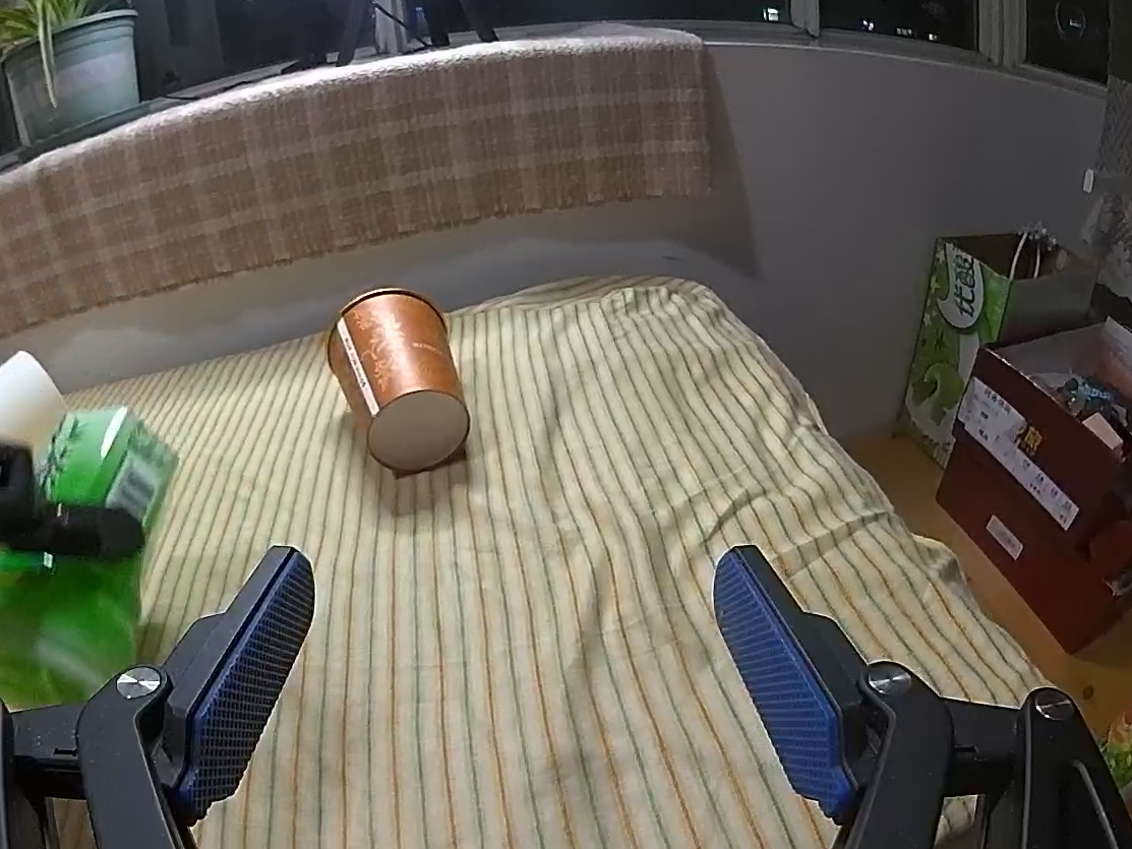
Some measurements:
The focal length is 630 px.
Planning a pinch grasp on the cup at (394, 369): how wide is it? Roughly is fine.
2 inches
Estimate depth: the green bottle.
A. 8 inches B. 2 inches C. 5 inches D. 3 inches
C
Need the farther of the striped cloth at (513, 801) and the cup at (394, 369) from the camera.
A. the cup B. the striped cloth
A
